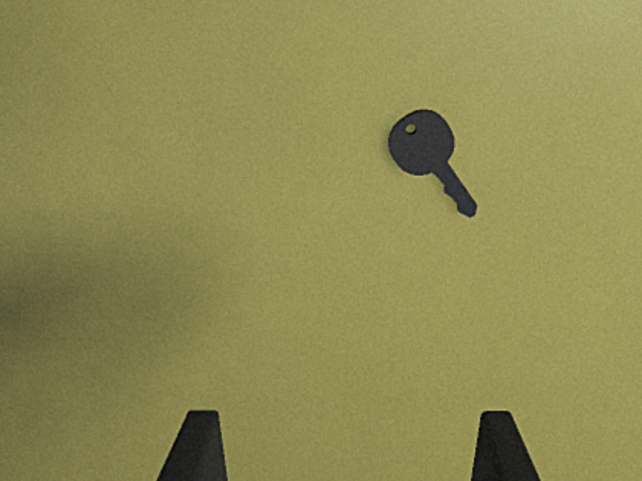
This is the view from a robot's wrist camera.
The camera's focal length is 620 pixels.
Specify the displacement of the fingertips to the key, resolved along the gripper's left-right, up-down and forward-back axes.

Right by 0.029 m, up by 0.007 m and forward by 0.142 m.

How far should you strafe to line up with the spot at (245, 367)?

Left by 0.050 m.

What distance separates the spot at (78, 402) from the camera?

0.290 m.

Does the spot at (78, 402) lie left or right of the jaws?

Left.

